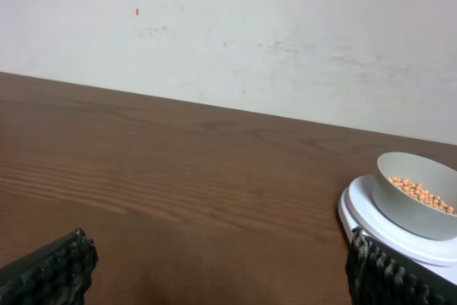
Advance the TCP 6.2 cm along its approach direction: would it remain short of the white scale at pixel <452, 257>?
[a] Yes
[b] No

[a] Yes

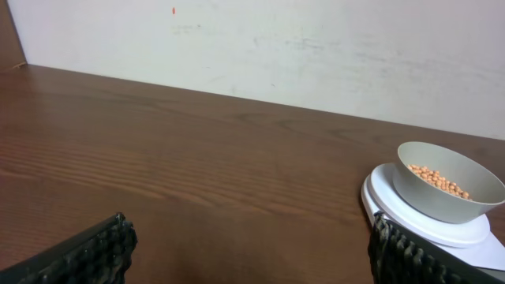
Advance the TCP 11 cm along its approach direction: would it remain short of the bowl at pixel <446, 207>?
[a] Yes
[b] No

[a] Yes

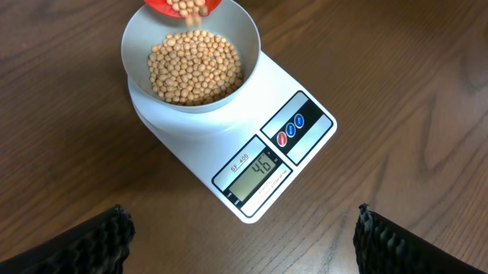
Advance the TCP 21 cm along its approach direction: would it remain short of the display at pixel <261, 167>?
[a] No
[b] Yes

[a] No

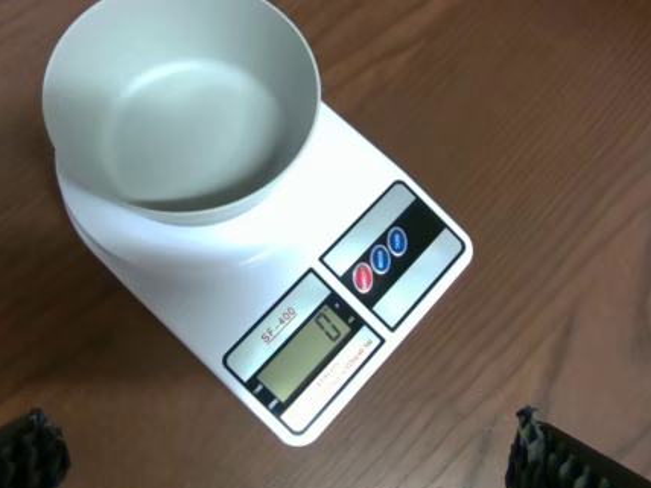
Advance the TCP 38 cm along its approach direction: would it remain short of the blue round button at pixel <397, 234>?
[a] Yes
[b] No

[b] No

